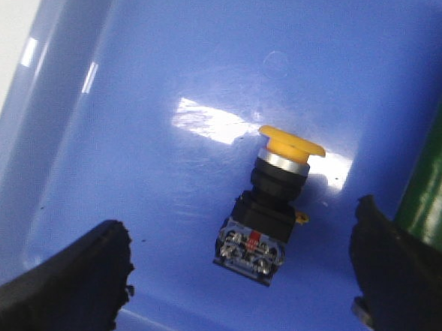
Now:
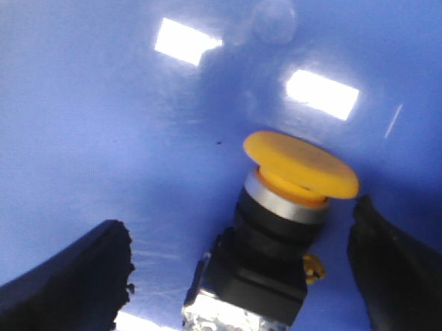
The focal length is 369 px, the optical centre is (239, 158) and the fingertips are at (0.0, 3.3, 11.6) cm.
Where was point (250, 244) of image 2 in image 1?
[260, 188]
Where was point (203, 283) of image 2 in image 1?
[231, 217]
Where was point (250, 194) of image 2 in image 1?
[262, 158]
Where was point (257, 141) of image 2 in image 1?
[266, 127]
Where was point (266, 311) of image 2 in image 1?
[270, 233]
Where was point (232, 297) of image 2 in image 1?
[248, 222]
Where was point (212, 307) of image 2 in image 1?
[237, 230]
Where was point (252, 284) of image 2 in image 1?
[260, 213]
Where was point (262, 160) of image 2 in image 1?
[269, 134]
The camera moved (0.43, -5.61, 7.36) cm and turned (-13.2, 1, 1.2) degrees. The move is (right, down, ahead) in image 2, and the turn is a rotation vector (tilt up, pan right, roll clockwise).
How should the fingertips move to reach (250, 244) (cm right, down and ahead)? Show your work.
In image 1: (260, 188)
Lens distortion: small
With the camera's turn undone = (260, 188) rotated by (13.2, -1, -1.2) degrees = (253, 102)
Parallax in y = 102 - 244 = -142 px
Pixels from centre = 102 - 158 = -56 px
Depth = (focal length × move down - pixels from centre × move ahead) / parallax = (369 × (-5.61) - (-56) × 7.36) / (-142) = (-2070.09 - (-412.16)) / (-142) = -1657.93 / (-142) = 11.7 cm
Right of the camera = (x - centre x) × depth / focal length = (250 - 239) × 11.7 / 369 = 0.3 cm
Down from the camera = (y - centre y) × depth / focal length = (244 - 158) × 11.7 / 369 = 2.7 cm
Offset = (right, down, depth) - fingertips = (0.3, 2.7, 11.7) - (0.0, 3.3, 11.6) = (0.3, -0.6, 0.1) cm
Between the fingers? yes
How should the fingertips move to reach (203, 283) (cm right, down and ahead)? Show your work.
In image 1: (231, 217)
Lens distortion: small
With the camera's turn undone = (231, 217) rotated by (13.2, -1, -1.2) degrees = (225, 132)
Parallax in y = 132 - 283 = -151 px
Pixels from centre = 132 - 158 = -26 px
Depth = (focal length × move down - pixels from centre × move ahead) / parallax = (369 × (-5.61) - (-26) × 7.36) / (-151) = (-2070.09 - (-191.36)) / (-151) = -1878.73 / (-151) = 12.4 cm
Right of the camera = (x - centre x) × depth / focal length = (203 - 239) × 12.4 / 369 = -1.2 cm
Down from the camera = (y - centre y) × depth / focal length = (283 - 158) × 12.4 / 369 = 4.2 cm
Offset = (right, down, depth) - fingertips = (-1.2, 4.2, 12.4) - (0.0, 3.3, 11.6) = (-1.2, 0.9, 0.8) cm
Between the fingers? maybe
